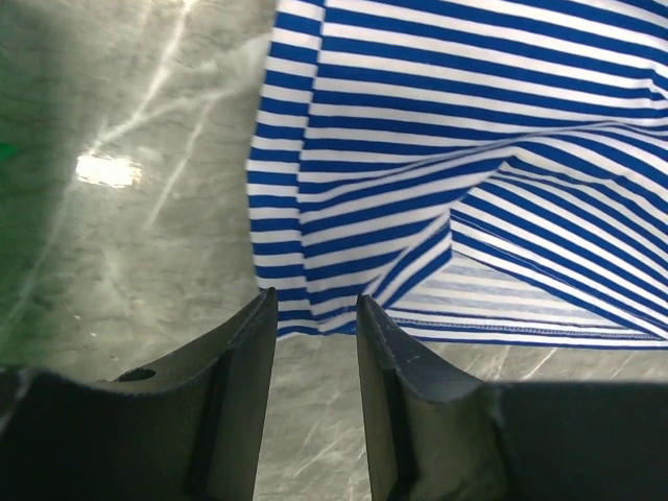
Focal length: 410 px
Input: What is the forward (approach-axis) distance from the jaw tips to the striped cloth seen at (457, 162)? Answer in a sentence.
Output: The approach depth from the fingertips to the striped cloth is about 67 millimetres.
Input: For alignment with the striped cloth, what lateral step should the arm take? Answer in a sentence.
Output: Compared with the fingertips, the striped cloth sits off to the side by 61 millimetres to the right.
